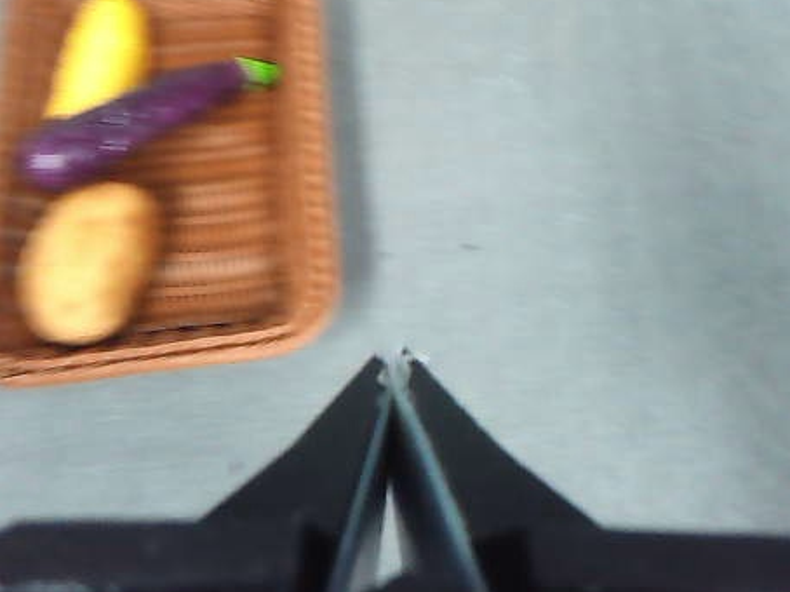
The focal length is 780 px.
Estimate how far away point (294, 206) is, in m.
0.443
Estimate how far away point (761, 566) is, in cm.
5.5
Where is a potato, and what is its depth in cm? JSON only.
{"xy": [87, 258], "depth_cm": 41.1}
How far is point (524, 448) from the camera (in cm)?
43.9
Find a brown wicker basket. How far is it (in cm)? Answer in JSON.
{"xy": [242, 286], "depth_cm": 47.0}
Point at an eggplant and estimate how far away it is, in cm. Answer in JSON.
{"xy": [77, 147], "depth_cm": 41.7}
